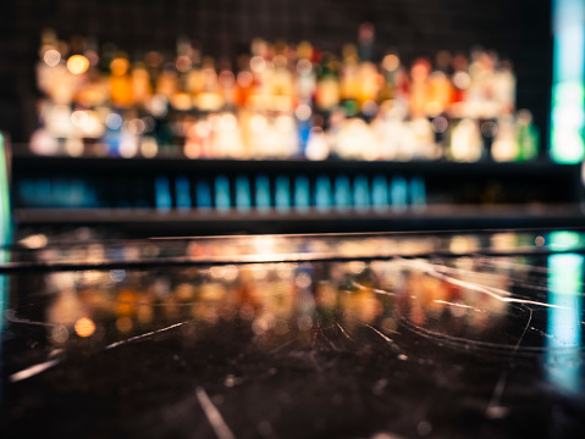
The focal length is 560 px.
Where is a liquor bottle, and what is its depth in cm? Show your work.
Pixel: (327, 85)
Edges: (326, 111), (327, 54)
Apparent size = √((327 - 326)² + (111 - 54)²) = 57 px
Real size ≈ 28.0 cm
Distance from the camera = focal length · real size / apparent size = 560 · 28.0 / 57 = 275.1 cm
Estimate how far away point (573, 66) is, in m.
3.27
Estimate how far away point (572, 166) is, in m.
2.81
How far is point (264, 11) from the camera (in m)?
2.75
